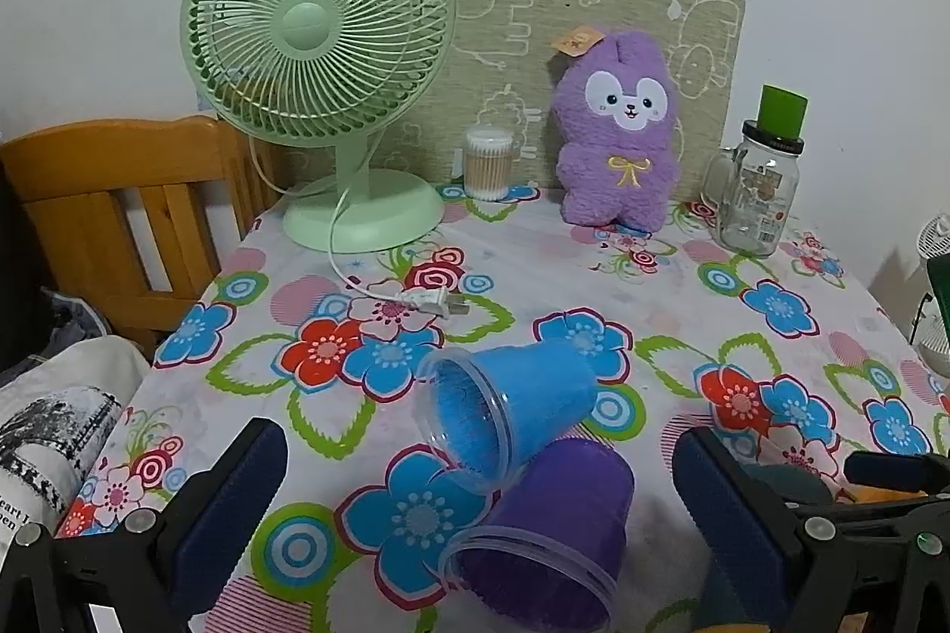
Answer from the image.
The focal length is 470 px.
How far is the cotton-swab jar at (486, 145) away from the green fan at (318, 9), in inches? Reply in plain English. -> The distance of the cotton-swab jar at (486, 145) from the green fan at (318, 9) is about 10.4 in.
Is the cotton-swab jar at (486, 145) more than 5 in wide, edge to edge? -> No
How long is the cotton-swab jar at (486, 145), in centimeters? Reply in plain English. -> At full length, the cotton-swab jar at (486, 145) measures close to 8.7 cm.
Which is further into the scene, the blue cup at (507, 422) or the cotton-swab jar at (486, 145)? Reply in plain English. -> Depth comparison of the blue cup at (507, 422) and the cotton-swab jar at (486, 145): the farther is the cotton-swab jar.
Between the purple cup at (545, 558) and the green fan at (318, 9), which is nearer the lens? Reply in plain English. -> Of the green fan at (318, 9) and the purple cup at (545, 558), the lower depth value goes to the purple cup.
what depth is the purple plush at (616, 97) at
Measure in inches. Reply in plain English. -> From the lens, the purple plush at (616, 97) is about 17.2 in away.
